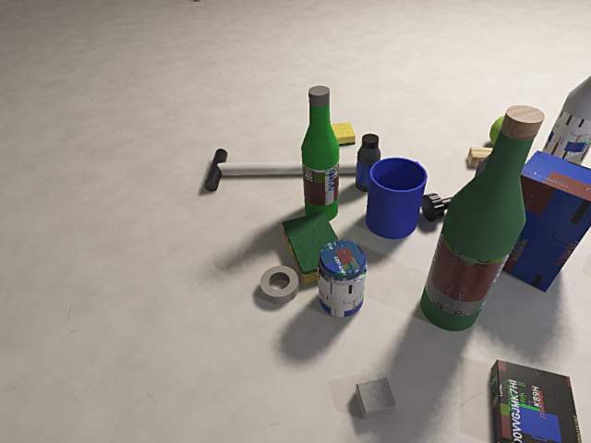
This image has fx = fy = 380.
the jar at pixel column 342, row 278 distance from lens (centimeters): 47.3
the bolt at pixel column 434, row 207 depth estimate (centimeters): 62.6
shallower of the block at pixel column 376, row 398 and the bottle at pixel column 367, row 160: block
camera depth of the surface at column 566, row 421 (centimeters): 40.3
which nearer the surface at column 47, row 0 or the surface at column 355, row 197: surface at column 355, row 197
the surface at column 581, row 114 distance to camera (centimeters): 62.6
Euclidean the block at pixel column 376, row 398–the bolt at pixel column 434, row 207 (centimeters): 32.4
the surface at column 355, row 197 distance from the jar at pixel column 342, row 278 (centimeters): 27.3
